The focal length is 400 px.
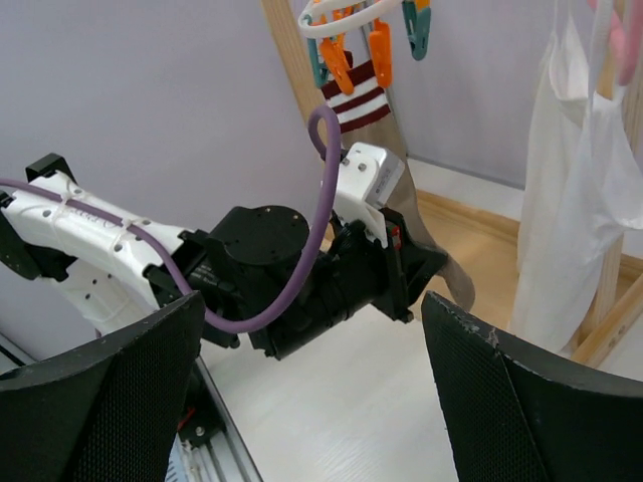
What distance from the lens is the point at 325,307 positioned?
0.307 metres

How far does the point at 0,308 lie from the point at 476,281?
0.884 m

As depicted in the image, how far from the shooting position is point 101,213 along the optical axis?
0.354 m

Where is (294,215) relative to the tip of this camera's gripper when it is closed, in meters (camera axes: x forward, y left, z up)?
(0.115, 0.014, 0.039)

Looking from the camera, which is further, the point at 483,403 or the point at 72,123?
the point at 72,123

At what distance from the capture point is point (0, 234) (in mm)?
379

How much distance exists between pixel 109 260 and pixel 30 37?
53.0cm

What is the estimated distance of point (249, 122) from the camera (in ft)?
2.861

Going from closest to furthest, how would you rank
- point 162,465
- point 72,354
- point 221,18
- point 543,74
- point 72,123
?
point 72,354, point 162,465, point 543,74, point 72,123, point 221,18

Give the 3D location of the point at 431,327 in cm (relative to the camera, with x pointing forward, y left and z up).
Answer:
(13.9, -3.9, -2.9)

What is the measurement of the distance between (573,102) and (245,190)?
0.732 m

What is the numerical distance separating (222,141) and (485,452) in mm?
849

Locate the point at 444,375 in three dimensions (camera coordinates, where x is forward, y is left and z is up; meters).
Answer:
(0.124, -0.039, -0.041)

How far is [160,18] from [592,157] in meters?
0.742

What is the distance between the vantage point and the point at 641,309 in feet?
1.695

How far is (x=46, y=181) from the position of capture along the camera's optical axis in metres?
0.381

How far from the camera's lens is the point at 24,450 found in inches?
2.36

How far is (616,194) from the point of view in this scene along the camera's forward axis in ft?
0.911

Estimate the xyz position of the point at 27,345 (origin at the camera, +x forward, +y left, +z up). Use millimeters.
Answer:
(797, 602, -208)

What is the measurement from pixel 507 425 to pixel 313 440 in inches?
20.76

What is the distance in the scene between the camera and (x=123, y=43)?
69.6 cm

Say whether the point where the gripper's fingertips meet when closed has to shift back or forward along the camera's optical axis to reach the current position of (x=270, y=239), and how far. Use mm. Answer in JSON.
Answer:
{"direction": "forward", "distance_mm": 102}

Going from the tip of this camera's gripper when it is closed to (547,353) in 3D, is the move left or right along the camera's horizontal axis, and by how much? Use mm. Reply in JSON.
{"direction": "right", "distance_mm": 56}

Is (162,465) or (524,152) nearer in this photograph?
(162,465)

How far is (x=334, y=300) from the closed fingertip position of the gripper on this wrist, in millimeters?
162

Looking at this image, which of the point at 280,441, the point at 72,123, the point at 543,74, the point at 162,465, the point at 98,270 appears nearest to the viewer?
the point at 162,465

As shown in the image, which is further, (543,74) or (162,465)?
(543,74)
